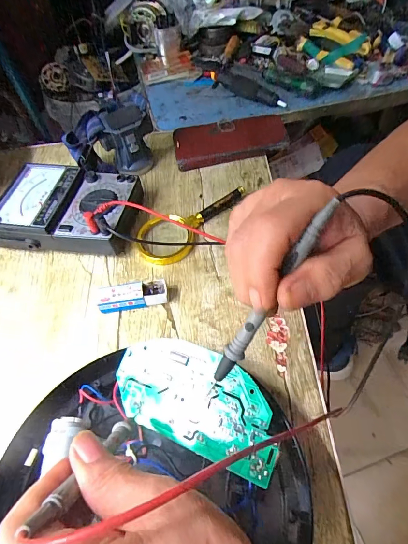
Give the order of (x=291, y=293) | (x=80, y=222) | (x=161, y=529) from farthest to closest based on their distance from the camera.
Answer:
(x=80, y=222)
(x=291, y=293)
(x=161, y=529)

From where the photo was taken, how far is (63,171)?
440 mm

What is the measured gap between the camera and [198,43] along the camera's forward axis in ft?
2.27

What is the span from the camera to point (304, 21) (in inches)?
27.27

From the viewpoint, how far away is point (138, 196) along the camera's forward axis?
432mm

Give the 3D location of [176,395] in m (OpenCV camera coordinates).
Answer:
(-0.023, 0.100, 0.276)

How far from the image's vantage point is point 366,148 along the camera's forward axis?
2.340 feet

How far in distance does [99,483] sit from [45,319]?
0.821 feet

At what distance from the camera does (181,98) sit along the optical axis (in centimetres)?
61.5

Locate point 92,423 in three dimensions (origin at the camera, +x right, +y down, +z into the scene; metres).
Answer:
(-0.096, 0.131, 0.294)

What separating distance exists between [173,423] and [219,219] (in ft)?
0.82

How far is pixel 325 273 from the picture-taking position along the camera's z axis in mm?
189

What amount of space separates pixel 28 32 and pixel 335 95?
740 mm

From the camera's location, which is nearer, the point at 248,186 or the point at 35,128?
the point at 248,186

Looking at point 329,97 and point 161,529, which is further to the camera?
point 329,97

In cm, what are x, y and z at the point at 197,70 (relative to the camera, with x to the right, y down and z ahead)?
(-1.3, -39.0, 65.9)

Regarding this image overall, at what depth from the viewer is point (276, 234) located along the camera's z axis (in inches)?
7.08

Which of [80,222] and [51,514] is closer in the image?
[51,514]

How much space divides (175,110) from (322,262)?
499mm

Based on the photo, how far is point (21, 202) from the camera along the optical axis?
1.404 ft

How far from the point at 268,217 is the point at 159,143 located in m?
0.41

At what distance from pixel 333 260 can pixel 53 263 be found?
0.34 m

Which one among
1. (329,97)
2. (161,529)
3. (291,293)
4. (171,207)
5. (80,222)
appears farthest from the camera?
(329,97)
